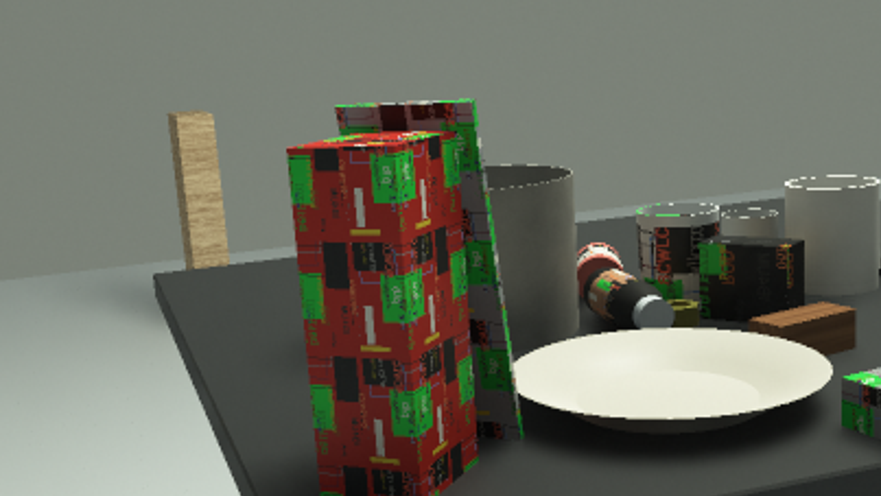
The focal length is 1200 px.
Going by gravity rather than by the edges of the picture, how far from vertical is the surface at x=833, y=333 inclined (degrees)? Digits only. 0
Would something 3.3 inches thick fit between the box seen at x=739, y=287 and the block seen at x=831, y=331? No.
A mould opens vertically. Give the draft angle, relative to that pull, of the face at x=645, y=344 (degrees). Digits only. 62
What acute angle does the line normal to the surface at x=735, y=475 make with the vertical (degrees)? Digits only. 0
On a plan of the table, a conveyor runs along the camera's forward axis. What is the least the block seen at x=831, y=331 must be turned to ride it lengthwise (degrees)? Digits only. 61
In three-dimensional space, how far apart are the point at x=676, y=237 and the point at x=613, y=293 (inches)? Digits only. 3.5
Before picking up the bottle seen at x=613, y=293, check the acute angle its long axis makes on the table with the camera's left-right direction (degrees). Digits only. 77
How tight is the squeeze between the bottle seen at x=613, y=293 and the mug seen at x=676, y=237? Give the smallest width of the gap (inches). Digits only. 0.7
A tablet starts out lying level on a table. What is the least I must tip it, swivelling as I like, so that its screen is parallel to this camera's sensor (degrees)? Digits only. 80
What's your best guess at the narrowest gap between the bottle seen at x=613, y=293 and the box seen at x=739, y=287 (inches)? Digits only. 1.7
